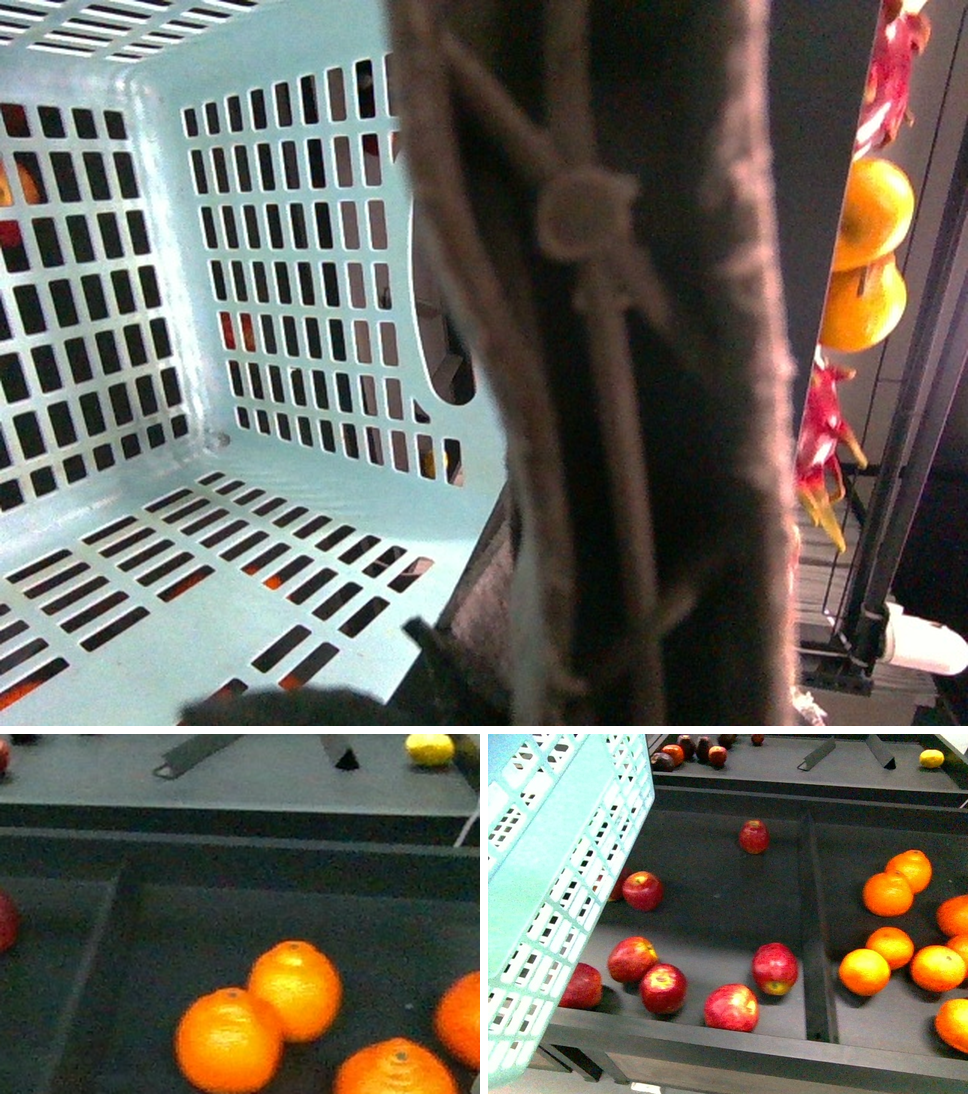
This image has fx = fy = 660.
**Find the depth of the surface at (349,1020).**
Close to 0.72 metres.

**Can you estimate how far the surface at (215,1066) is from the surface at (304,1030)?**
It comes to 0.11 metres.

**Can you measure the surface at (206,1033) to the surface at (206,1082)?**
Around 0.04 metres, point to point.

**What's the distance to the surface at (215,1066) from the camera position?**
About 0.58 metres.

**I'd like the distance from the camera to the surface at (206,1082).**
0.59 metres from the camera.

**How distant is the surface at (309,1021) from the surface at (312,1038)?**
I'd say 0.03 metres.

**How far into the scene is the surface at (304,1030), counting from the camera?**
Somewhere near 0.65 metres.

